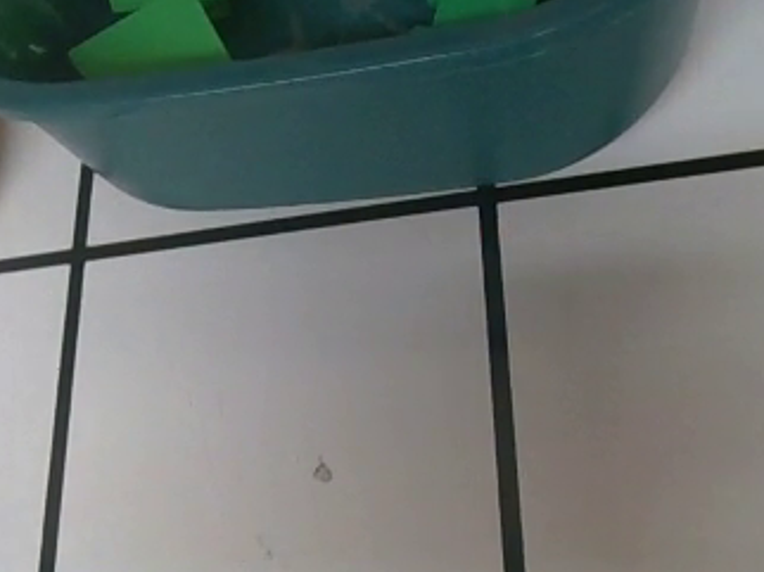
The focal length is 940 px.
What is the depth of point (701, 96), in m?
0.198
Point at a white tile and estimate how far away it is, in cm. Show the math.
Pixel: (283, 480)
Edges: (70, 449), (490, 441)
Span in the image = sqrt((490 - 70)^2 + (449 - 441)^2) = 420 px
True span ≈ 9.3 cm
Depth = focal length * true span / span in the image = 940 * 9.3 / 420 = 20.8 cm
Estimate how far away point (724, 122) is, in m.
0.194
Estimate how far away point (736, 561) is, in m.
0.165
